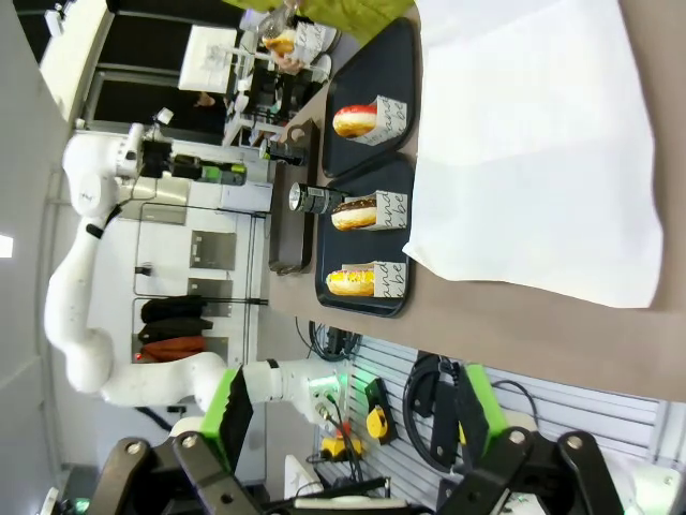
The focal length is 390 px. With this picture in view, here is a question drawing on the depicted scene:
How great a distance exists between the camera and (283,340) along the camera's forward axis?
10.877ft

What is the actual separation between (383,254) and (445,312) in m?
0.154

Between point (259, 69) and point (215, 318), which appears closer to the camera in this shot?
point (259, 69)

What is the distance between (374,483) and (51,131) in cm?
374.4

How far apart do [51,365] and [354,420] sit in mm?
3730

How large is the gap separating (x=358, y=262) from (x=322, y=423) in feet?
1.713

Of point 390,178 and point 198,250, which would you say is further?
point 198,250

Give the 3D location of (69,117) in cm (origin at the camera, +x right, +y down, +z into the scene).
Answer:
(-261.6, -148.5, 297.8)

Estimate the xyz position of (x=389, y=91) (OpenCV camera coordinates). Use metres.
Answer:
(0.085, -0.288, 0.585)

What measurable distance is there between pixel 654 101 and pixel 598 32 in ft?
0.282

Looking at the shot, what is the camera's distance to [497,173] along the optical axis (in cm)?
38.1

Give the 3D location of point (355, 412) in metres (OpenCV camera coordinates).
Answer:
(0.045, 0.352, 0.922)

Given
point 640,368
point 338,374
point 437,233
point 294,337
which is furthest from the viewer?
point 294,337

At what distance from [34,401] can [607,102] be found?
4081 mm

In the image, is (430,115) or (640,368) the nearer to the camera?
(640,368)

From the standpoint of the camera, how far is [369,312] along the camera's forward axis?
622mm

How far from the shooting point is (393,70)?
57.3 cm

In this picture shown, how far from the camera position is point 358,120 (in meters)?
0.555

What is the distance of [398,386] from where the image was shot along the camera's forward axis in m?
0.781

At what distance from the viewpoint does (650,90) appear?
228mm

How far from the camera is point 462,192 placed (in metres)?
0.428

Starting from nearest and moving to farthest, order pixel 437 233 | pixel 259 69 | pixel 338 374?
pixel 437 233
pixel 338 374
pixel 259 69

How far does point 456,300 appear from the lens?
46.7cm
